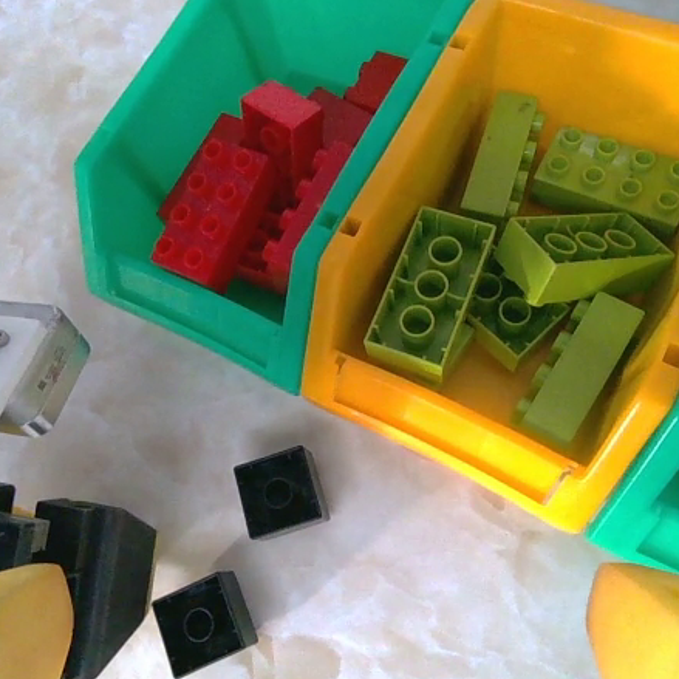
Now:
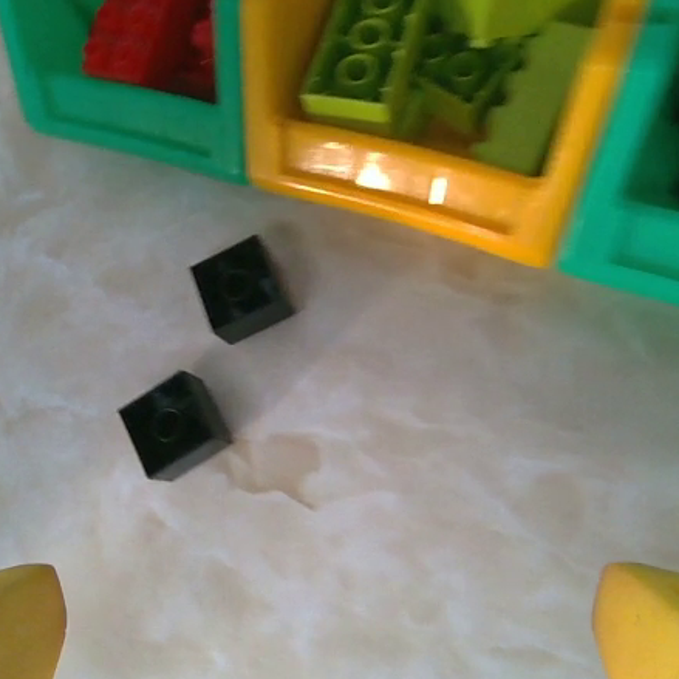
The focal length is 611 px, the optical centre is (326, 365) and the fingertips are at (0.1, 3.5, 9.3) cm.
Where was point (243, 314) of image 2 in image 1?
[281, 525]
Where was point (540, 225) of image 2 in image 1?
[575, 504]
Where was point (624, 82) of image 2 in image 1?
[667, 421]
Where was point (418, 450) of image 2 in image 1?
[434, 676]
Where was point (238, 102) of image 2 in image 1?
[304, 336]
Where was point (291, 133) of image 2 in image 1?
[348, 368]
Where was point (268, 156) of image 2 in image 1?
[323, 384]
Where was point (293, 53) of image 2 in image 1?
[359, 298]
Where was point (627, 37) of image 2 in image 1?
[673, 380]
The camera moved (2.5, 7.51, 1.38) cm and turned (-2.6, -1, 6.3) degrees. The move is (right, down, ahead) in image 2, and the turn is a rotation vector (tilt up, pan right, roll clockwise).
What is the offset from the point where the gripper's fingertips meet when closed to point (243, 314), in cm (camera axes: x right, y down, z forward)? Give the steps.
Match in image 1: (281, 525)
Lens distortion: small
Without the rotation = (281, 525) rotated by (2.6, 1, -6.3) degrees = (308, 499)
Disparity in y = 499 − 314 = 185 px
Pixels from centre = 499 − 365 = 134 px
Depth = (focal length × move down − pixels from centre × move ahead) ÷ disparity = (611 × 7.51 − 134 × 1.38) ÷ 185 = (4588.61 − 184.92) ÷ 185 = 4403.69 ÷ 185 = 23.8 cm
Right of the camera = (x − centre x) × depth ÷ focal length = (243 − 326) × 23.8 ÷ 611 = -3.2 cm
Down from the camera = (y − centre y) × depth ÷ focal length = (314 − 365) × 23.8 ÷ 611 = -2.0 cm
Offset = (right, down, depth) − fingertips = (-3.2, -2.0, 23.8) − (0.1, 3.5, 9.3) = (-3.3, -5.5, 14.5) cm
Between the fingers? no
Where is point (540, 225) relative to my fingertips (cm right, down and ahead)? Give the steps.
Match in image 1: (575, 504)
Lens distortion: small
Without the rotation = (575, 504) rotated by (2.6, 1, -6.3) degrees = (598, 447)
Disparity in y = 447 − 225 = 222 px
Pixels from centre = 447 − 365 = 82 px
Depth = (focal length × move down − pixels from centre × move ahead) ÷ disparity = (611 × 7.51 − 82 × 1.38) ÷ 222 = (4588.61 − 113.16) ÷ 222 = 4475.45 ÷ 222 = 20.2 cm
Right of the camera = (x − centre x) × depth ÷ focal length = (540 − 326) × 20.2 ÷ 611 = 7.1 cm
Down from the camera = (y − centre y) × depth ÷ focal length = (225 − 365) × 20.2 ÷ 611 = -4.6 cm
Offset = (right, down, depth) − fingertips = (7.1, -4.6, 20.2) − (0.1, 3.5, 9.3) = (7.0, -8.1, 10.9) cm
Between the fingers? no
